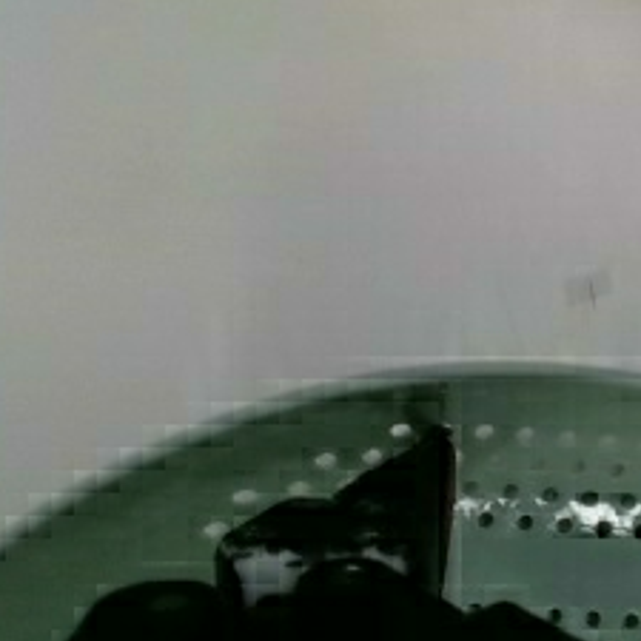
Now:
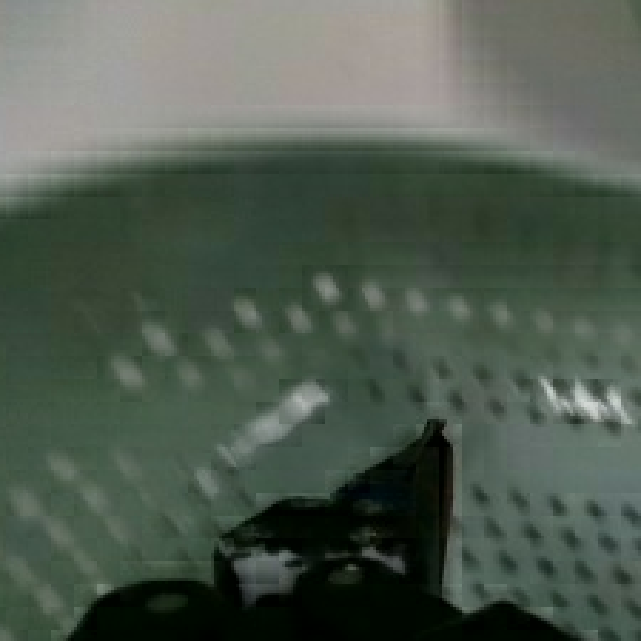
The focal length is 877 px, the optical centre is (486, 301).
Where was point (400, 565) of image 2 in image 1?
on the gripper
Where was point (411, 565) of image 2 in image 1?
on the gripper
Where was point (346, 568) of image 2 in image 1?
on the gripper
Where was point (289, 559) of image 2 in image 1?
on the gripper
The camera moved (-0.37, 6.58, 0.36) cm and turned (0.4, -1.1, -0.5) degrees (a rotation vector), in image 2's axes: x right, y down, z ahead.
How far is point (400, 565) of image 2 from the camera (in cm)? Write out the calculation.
Match in image 1: it moves with the camera, so can't triangulate
Depth by eye ≈ 10.7 cm
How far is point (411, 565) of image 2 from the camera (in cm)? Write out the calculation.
Match in image 1: it moves with the camera, so can't triangulate
Depth by eye ≈ 11.1 cm
